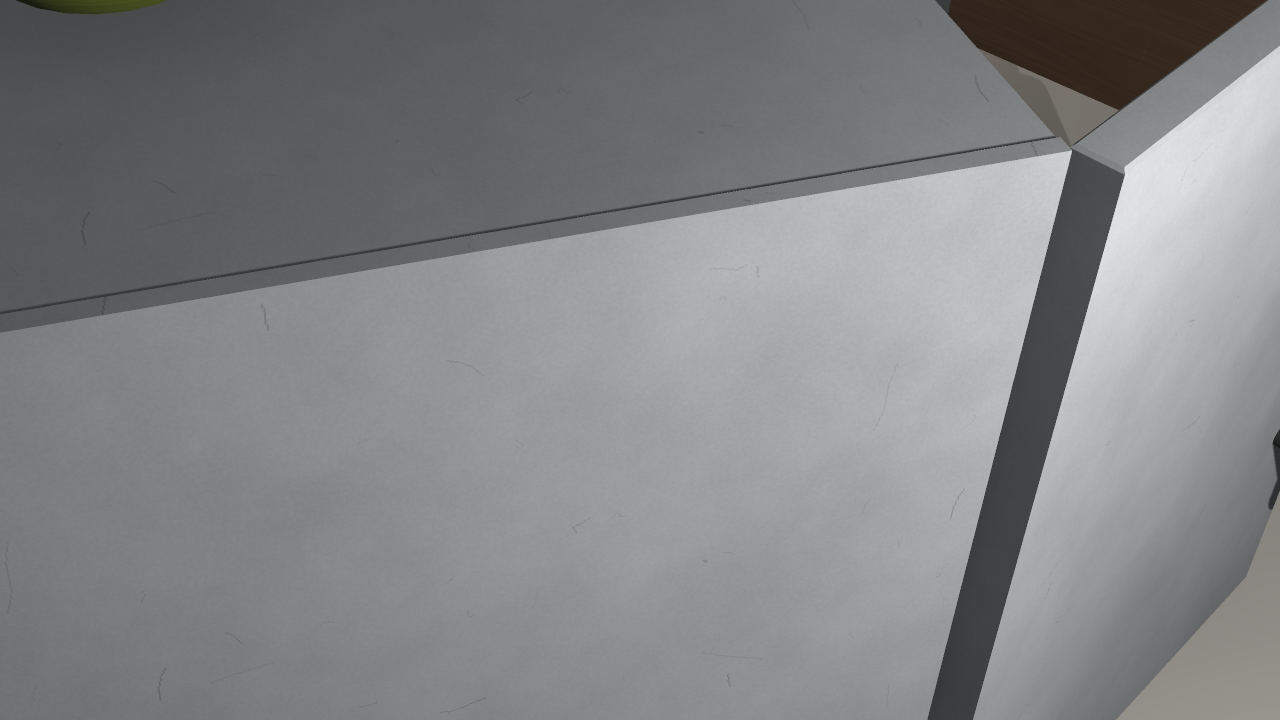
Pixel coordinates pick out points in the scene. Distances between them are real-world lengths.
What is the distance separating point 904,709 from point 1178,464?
0.114m

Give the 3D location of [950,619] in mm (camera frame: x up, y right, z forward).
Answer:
(-69, 83, 522)

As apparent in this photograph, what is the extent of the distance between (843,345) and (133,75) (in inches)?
6.51

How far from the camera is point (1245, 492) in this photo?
0.671 m

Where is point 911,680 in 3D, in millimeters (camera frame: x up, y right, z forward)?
(-87, 74, 534)

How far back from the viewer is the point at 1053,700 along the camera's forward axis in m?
0.602

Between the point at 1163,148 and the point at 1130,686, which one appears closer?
the point at 1163,148

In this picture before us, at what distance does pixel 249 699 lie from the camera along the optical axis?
17.50 inches

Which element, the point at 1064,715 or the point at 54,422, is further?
the point at 1064,715

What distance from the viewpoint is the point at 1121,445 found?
521mm

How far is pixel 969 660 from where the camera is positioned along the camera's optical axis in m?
0.530

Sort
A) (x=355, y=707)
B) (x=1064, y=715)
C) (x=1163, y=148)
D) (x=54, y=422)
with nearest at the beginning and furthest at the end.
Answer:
(x=54, y=422), (x=1163, y=148), (x=355, y=707), (x=1064, y=715)

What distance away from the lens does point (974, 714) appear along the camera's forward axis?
1.769 feet

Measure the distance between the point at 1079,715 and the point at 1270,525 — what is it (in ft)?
0.574

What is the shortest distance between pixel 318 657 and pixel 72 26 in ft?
0.495

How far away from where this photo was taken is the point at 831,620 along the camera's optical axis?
503 mm

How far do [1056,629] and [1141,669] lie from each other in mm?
133

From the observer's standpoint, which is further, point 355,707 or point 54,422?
point 355,707

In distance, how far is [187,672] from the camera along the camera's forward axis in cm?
43.1

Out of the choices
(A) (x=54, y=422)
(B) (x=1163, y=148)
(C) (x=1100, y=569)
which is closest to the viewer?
(A) (x=54, y=422)

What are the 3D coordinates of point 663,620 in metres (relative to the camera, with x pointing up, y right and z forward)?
(-0.064, 0.006, 0.479)

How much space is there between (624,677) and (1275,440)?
285 millimetres

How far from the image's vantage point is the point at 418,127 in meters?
0.414
